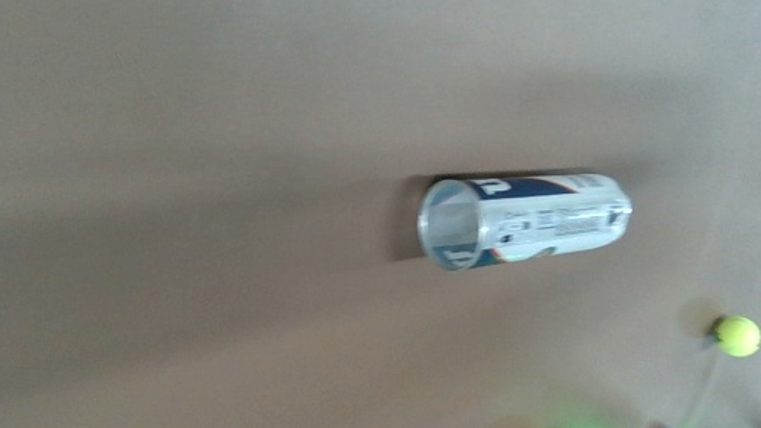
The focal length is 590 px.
- Wider than 0.03 meters? I mean the can at pixel (492, 221). (Y/N)
- Y.
- What's the camera depth reading for the can at pixel (492, 221)? Use a full sentence.
- The can at pixel (492, 221) appears at a camera distance of 0.463 meters.
